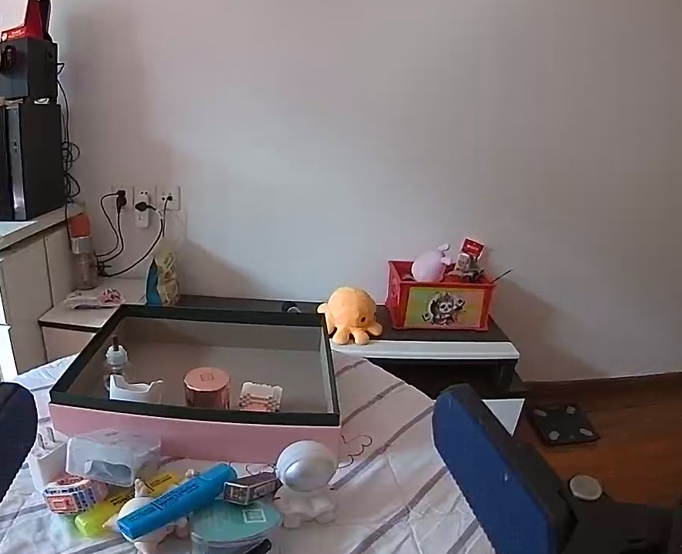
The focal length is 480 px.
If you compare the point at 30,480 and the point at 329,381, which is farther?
the point at 329,381

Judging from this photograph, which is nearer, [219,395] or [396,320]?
[219,395]

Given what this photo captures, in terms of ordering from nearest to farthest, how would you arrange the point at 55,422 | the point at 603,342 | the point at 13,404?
the point at 13,404
the point at 55,422
the point at 603,342

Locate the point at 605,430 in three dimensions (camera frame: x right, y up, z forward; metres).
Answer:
(1.103, -0.610, 1.639)

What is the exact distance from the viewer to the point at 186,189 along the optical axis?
1.530 metres

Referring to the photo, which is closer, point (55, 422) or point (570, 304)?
point (55, 422)

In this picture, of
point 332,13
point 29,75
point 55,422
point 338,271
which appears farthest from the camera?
point 338,271

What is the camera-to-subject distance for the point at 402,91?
4.900ft

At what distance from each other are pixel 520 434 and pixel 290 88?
147.4 cm

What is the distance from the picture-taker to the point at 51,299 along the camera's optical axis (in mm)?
1313

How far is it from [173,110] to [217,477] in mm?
1403

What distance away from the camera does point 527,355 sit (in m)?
1.811

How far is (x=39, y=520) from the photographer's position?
0.292 m

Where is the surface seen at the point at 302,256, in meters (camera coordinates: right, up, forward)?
(-0.133, 0.070, 1.626)

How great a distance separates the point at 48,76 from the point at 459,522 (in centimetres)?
161.4

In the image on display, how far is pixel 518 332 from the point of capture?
1.775 m

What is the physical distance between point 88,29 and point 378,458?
1.647 m

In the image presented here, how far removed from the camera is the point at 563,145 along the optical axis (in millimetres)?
1581

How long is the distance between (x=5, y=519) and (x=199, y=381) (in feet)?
0.763

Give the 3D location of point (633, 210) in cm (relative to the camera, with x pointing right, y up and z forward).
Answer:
(122.2, 24.4, 166.9)

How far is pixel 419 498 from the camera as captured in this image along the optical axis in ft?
1.274

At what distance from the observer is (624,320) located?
5.925 feet

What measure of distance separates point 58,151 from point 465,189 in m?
1.404
